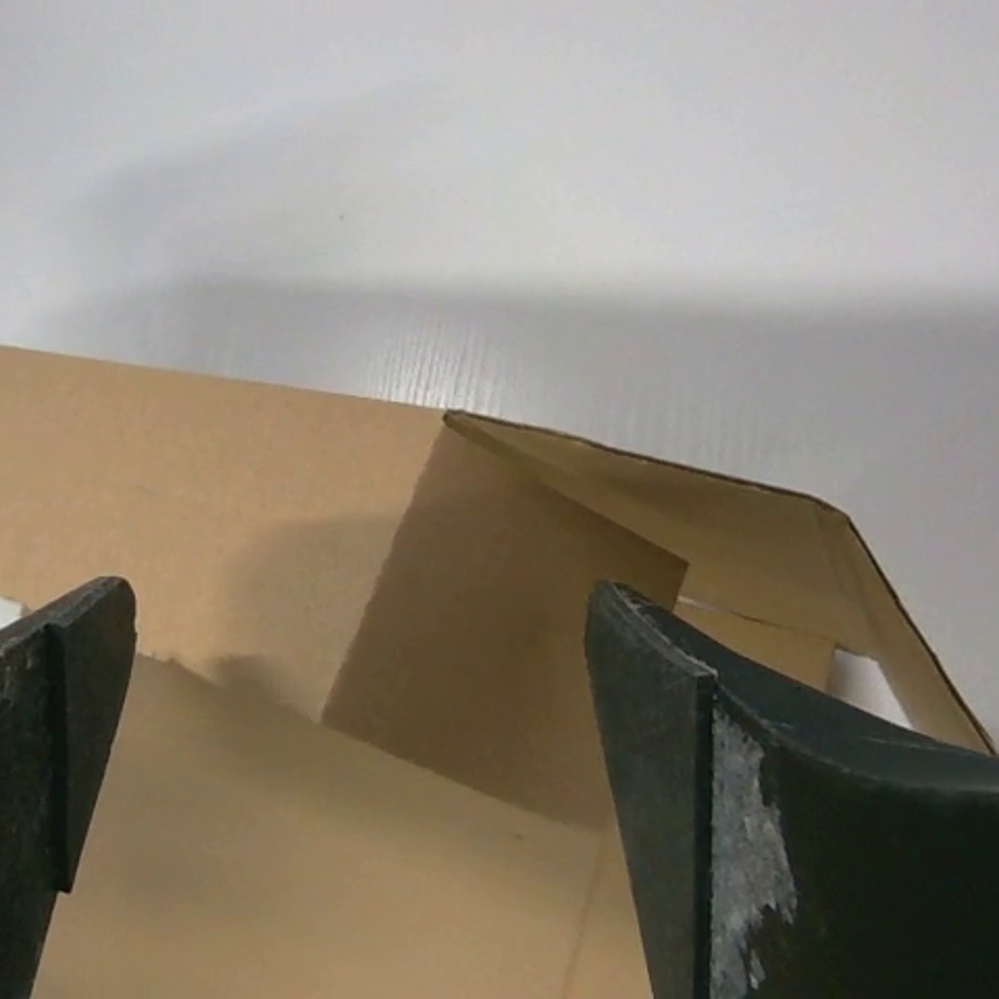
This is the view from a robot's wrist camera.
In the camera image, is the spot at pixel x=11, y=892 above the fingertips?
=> no
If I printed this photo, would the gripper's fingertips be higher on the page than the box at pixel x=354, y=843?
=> yes
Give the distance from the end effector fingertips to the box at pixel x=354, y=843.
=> 236 mm
